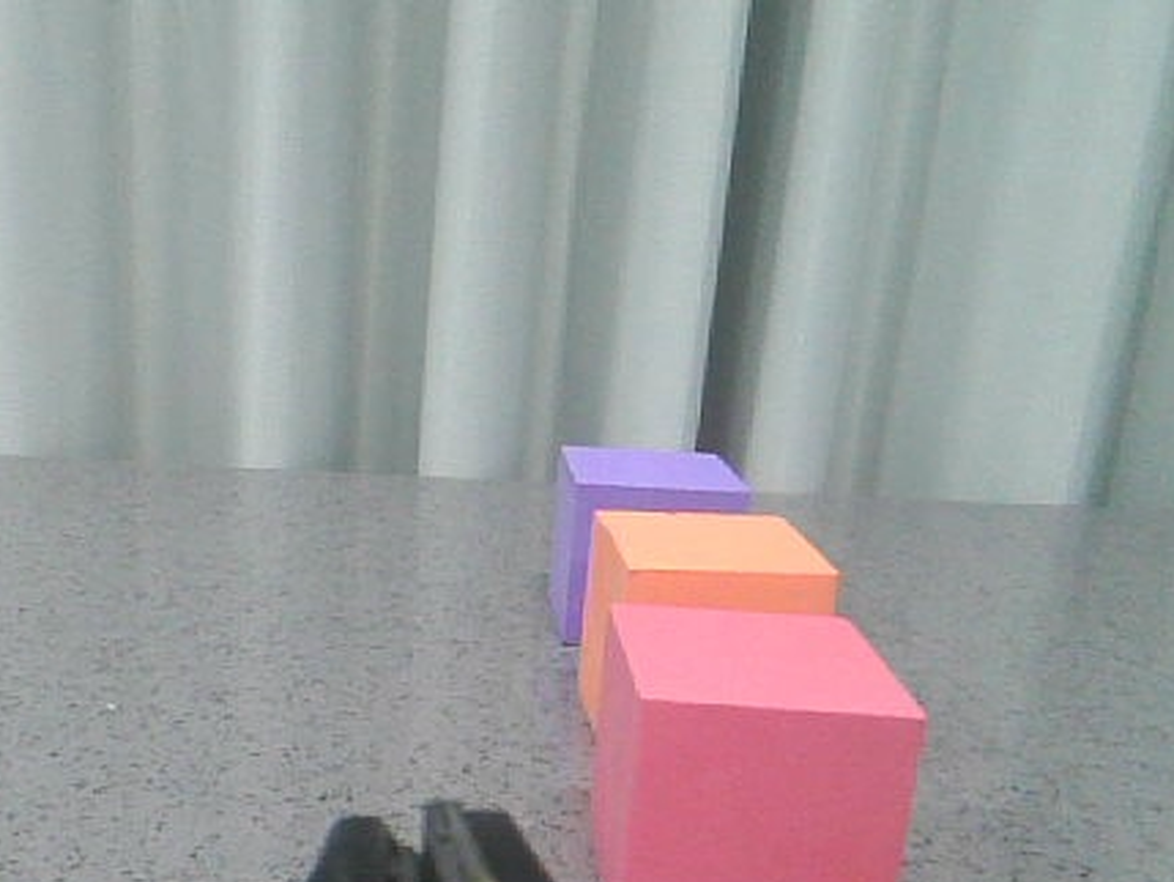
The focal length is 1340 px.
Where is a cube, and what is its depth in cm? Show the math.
Location: (756, 738)
Edge pixels: (594, 770), (913, 795)
Apparent size = √((913 - 594)² + (795 - 770)²) = 320 px
True size ≈ 7.4 cm
Depth = focal length · true size / apparent size = 1340 · 7.4 / 320 = 31.0 cm
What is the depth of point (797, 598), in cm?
36.9
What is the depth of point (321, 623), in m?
0.490
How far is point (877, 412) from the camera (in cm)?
74.5
